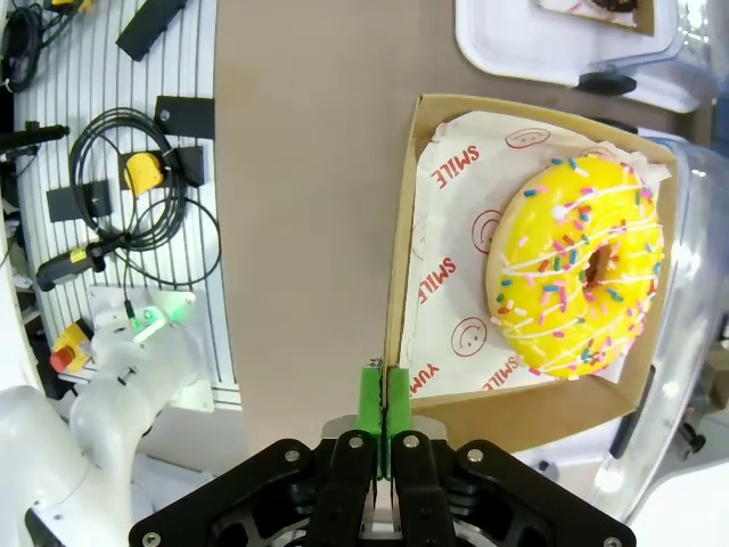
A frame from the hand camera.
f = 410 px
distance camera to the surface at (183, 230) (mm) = 616
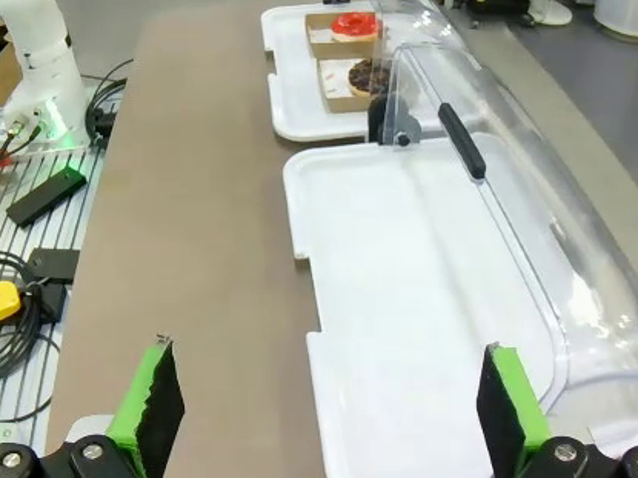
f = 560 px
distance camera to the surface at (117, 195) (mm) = 707
